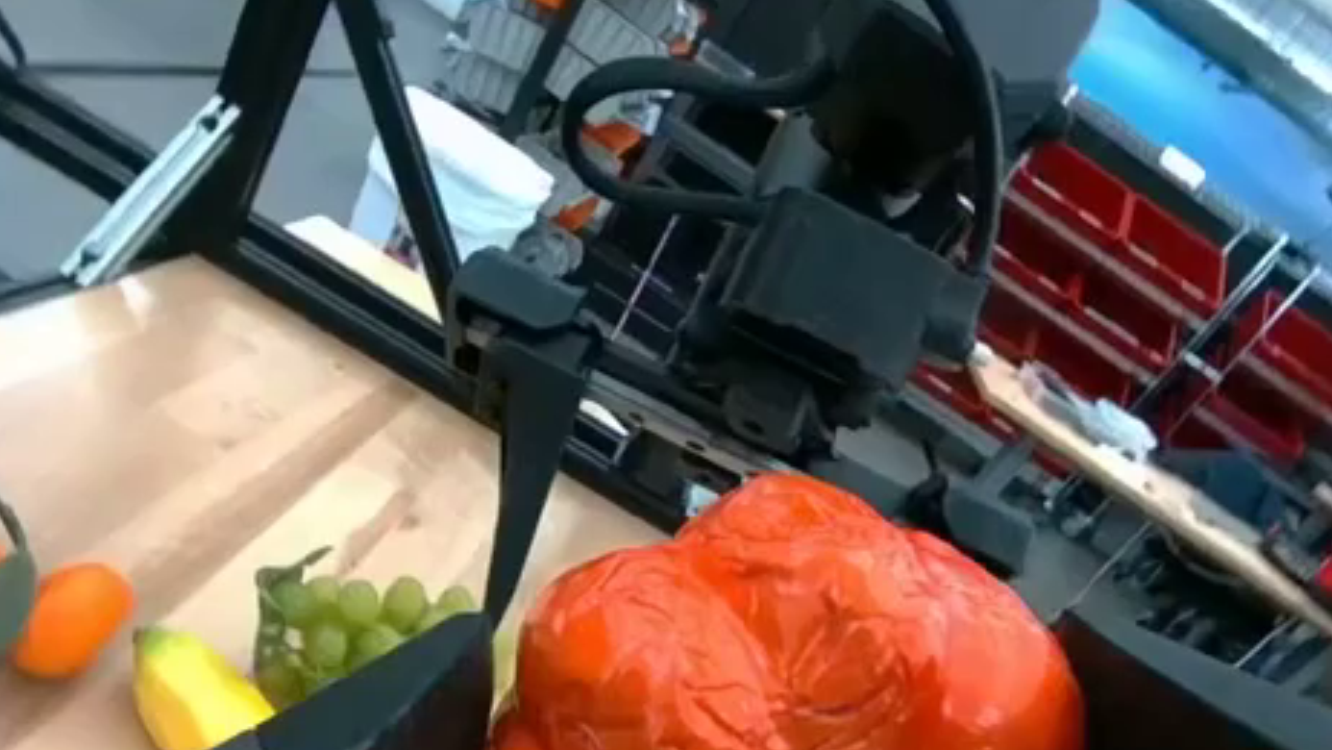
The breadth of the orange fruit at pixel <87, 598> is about 1.1 inches.
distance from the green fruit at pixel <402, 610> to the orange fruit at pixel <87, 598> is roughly 4.5 inches
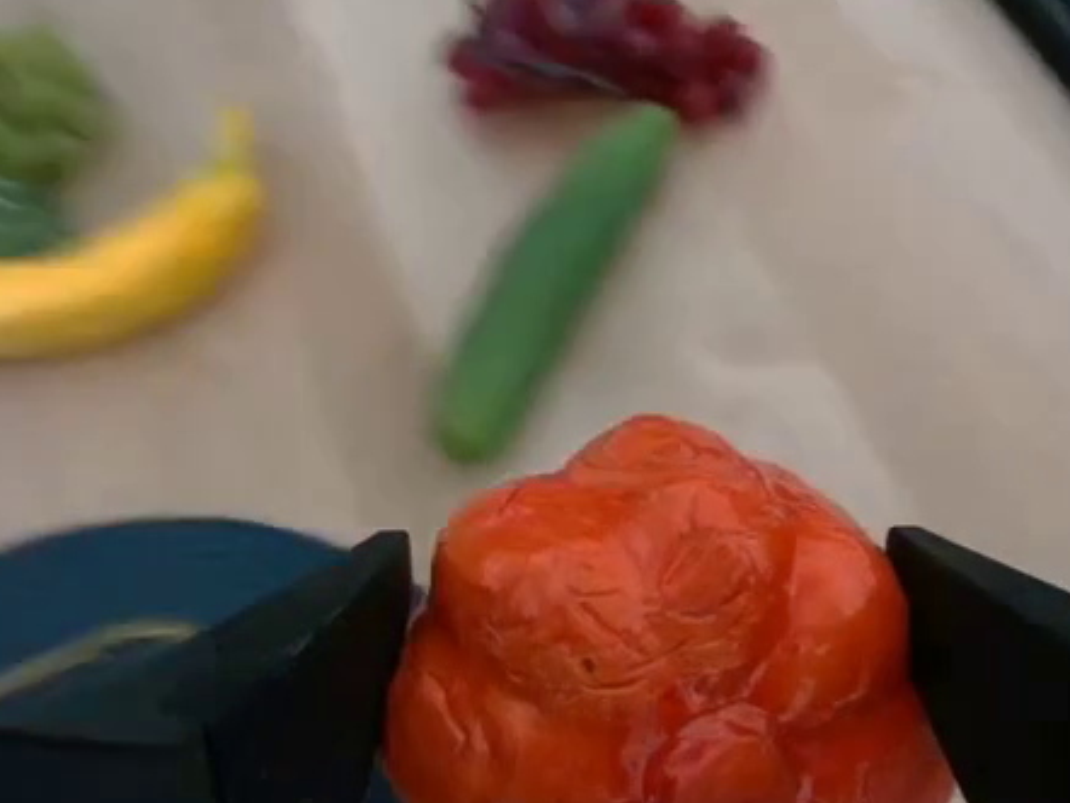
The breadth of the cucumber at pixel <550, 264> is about 1.5 inches.
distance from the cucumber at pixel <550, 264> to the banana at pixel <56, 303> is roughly 7.5 inches
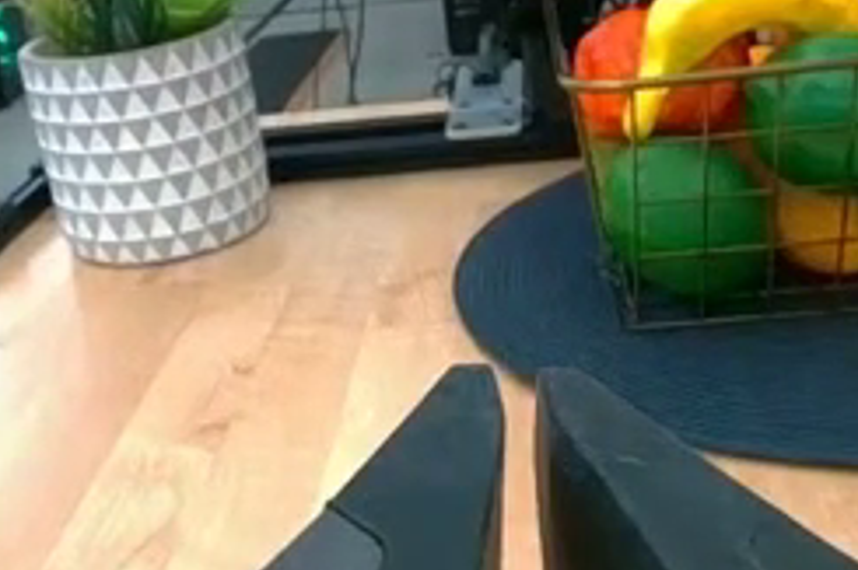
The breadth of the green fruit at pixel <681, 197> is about 2.8 inches.
